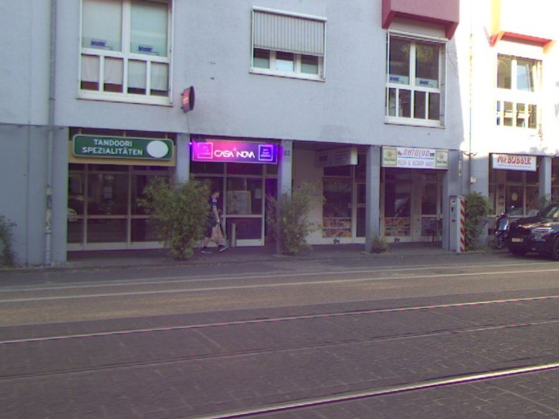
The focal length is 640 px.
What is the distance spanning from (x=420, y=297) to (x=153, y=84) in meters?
10.1

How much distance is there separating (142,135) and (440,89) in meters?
9.15

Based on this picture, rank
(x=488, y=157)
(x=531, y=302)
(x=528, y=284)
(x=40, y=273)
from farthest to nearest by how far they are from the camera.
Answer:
1. (x=488, y=157)
2. (x=40, y=273)
3. (x=528, y=284)
4. (x=531, y=302)

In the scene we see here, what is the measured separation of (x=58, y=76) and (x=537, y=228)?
13.2 meters

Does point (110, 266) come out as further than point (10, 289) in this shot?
Yes

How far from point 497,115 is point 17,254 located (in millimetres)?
14680

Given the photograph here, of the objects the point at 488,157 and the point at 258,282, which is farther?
the point at 488,157

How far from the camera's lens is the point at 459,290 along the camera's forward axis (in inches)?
383

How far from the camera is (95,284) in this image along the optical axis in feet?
41.2

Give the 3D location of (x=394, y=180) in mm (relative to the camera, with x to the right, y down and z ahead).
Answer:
(4344, -1041, 23928)

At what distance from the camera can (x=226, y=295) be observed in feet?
33.6

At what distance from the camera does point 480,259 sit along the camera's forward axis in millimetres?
17109

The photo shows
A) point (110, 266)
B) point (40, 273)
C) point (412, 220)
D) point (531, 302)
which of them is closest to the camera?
point (531, 302)

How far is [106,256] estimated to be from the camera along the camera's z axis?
16319 millimetres

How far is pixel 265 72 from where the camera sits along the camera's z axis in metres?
17.4

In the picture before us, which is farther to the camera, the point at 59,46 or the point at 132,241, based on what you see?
the point at 132,241

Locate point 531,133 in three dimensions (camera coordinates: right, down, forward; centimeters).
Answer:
(862, -250, 2107)

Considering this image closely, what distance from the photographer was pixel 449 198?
64.0ft

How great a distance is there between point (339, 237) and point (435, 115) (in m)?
5.14

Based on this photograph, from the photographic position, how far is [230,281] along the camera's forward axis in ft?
41.0

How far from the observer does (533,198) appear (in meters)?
25.1

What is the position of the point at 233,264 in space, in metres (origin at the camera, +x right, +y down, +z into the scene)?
(-1.07, 1.27, 15.83)

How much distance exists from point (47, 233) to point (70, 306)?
6.63 metres
